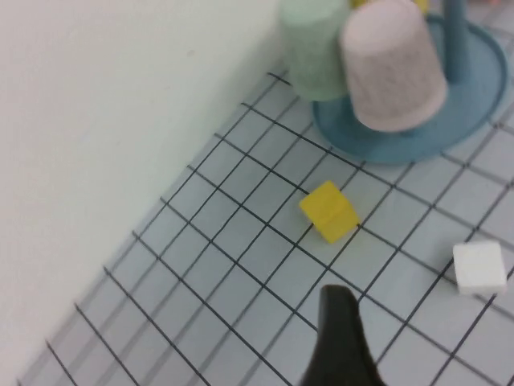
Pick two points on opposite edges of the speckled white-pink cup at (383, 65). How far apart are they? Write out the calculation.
Real size ≈ 7.3 cm
Edges: (345, 76), (436, 52)
Apparent size = √((436 - 345)² + (76 - 52)²) = 94 px
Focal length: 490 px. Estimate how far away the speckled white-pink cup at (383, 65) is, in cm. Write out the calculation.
Depth = focal length · real size / apparent size = 490 · 7.3 / 94 = 38.1 cm
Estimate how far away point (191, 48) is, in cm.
55.4
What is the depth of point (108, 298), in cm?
58.7
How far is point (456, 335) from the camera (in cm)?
39.5
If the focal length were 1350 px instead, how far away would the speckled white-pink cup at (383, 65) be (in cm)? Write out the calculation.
Depth = focal length · real size / apparent size = 1350 · 7.3 / 94 = 104.8 cm
